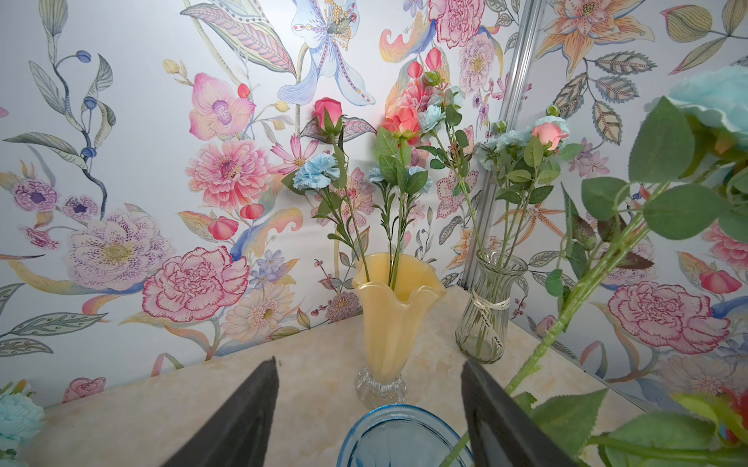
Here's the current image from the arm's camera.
Input: Reading the photo as a north-up map, which of the blue vase at x=398, y=436 or the yellow vase at x=396, y=310 would you reach first when walking in from its northern edge?
Output: the yellow vase
Input: If a fog effect that thickens with distance were added to this image, which of the yellow vase at x=396, y=310 or the blue vase at x=398, y=436 would stay more clearly visible?
Output: the blue vase
